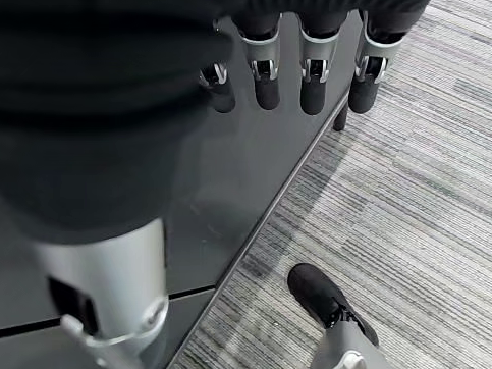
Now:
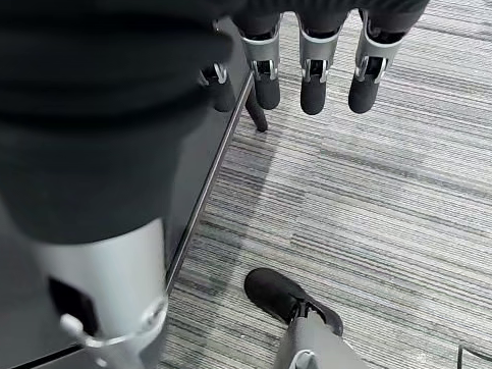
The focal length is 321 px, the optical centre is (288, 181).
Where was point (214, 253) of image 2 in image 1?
[266, 237]
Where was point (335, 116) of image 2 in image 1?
[416, 132]
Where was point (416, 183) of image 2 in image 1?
[489, 222]
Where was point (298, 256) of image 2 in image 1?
[347, 263]
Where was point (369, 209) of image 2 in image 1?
[431, 235]
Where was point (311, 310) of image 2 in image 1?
[352, 320]
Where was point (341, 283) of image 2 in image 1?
[385, 302]
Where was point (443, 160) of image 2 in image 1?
out of view
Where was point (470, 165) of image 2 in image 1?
out of view
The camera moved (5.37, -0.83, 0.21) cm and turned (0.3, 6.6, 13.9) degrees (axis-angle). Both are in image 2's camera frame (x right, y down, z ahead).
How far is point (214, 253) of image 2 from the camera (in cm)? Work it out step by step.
Match in image 1: (266, 237)
Lens distortion: small
Without the rotation = (266, 237) rotated by (-0.3, -6.6, -13.9) degrees = (243, 248)
Disparity in x = 243 - 214 = 29 px
Pixels from centre = 243 - 288 = -45 px
Depth = (focal length * move right - pixels from centre * move ahead) / disparity = (321 * 5.37 - (-45) * 0.21) / 29 = (1723.77 - (-9.45)) / 29 = 1733.22 / 29 = 59.8 cm
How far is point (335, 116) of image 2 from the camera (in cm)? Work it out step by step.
Match in image 1: (416, 132)
Lens distortion: small
Without the rotation = (416, 132) rotated by (-0.3, -6.6, -13.9) degrees = (361, 112)
Disparity in x = 361 - 335 = 26 px
Pixels from centre = 361 - 288 = 73 px
Depth = (focal length * move right - pixels from centre * move ahead) / disparity = (321 * 5.37 - 73 * 0.21) / 26 = (1723.77 - 15.33) / 26 = 1708.44 / 26 = 65.7 cm
